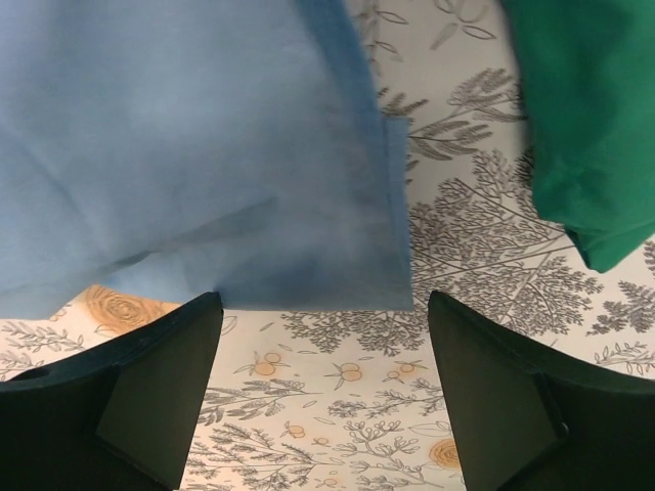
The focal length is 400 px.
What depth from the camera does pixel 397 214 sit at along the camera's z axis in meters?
0.16

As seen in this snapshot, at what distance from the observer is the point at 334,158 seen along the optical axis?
145mm

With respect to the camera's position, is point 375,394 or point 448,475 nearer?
point 375,394

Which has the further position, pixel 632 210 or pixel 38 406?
pixel 632 210

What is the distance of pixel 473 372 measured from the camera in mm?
104

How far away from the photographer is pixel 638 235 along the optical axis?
0.12m

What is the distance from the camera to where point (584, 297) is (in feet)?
0.58

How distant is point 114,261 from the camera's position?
174 millimetres

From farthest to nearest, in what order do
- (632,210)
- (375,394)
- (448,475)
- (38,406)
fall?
(448,475)
(375,394)
(632,210)
(38,406)

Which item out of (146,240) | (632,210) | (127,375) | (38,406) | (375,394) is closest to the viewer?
(38,406)

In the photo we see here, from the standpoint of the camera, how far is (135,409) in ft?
0.28

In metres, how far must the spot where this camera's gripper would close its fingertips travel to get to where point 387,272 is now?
0.04

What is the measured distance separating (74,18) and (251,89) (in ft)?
0.19

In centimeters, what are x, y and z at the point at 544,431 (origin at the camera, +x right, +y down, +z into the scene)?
(3.8, 3.2, 7.0)

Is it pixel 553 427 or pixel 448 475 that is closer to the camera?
pixel 553 427

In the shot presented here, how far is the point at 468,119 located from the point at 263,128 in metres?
0.07

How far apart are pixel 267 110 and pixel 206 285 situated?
0.09m

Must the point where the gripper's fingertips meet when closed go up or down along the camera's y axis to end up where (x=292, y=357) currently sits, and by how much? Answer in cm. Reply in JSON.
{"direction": "down", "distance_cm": 3.8}

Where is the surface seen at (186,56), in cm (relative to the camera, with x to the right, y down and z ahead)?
(-4.5, -6.2, 12.8)

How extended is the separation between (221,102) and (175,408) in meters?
0.10

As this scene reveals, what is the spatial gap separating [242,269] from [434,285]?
85mm

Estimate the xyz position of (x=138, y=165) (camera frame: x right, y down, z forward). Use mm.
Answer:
(-71, -32, 150)

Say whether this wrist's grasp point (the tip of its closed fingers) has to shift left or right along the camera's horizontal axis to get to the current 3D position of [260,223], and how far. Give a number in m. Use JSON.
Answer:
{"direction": "left", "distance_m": 0.026}

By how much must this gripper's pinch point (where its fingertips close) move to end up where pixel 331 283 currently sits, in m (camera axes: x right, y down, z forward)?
(0.003, -0.004, 0.028)

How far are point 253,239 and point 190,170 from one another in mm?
37

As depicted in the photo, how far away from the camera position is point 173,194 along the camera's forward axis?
156mm

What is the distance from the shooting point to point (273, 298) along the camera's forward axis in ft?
0.61
